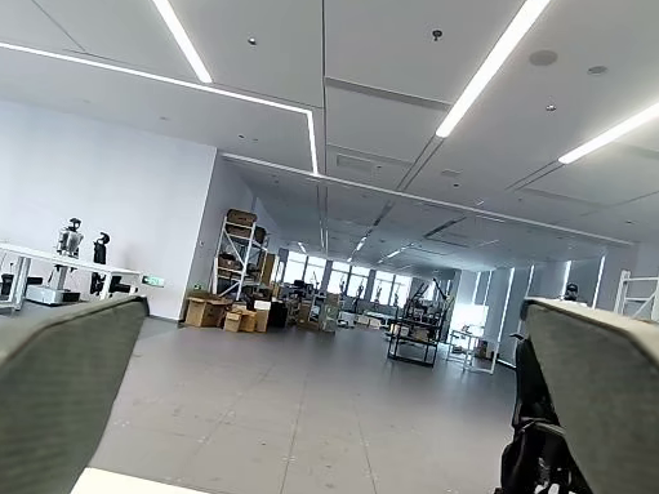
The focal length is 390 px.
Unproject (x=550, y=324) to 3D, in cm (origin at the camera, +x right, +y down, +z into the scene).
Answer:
(4.6, 1.6, 8.0)

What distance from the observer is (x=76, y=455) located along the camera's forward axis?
0.067m

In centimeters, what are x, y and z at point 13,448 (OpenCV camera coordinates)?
(-4.3, 2.8, 5.2)

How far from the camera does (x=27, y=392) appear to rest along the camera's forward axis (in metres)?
0.055

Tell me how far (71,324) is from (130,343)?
0.025 metres

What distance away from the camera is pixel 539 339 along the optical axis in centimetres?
8.4

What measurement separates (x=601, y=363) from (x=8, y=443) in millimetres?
90

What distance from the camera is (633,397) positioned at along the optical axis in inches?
2.19

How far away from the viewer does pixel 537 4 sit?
6.130 feet

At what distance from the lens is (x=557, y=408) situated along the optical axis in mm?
78

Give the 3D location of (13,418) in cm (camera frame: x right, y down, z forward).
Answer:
(-4.3, 2.3, 5.2)

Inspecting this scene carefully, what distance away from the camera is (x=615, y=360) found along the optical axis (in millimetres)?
60

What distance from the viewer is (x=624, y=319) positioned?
0.063 meters

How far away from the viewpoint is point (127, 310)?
0.276 ft

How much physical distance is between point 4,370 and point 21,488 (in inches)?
0.71
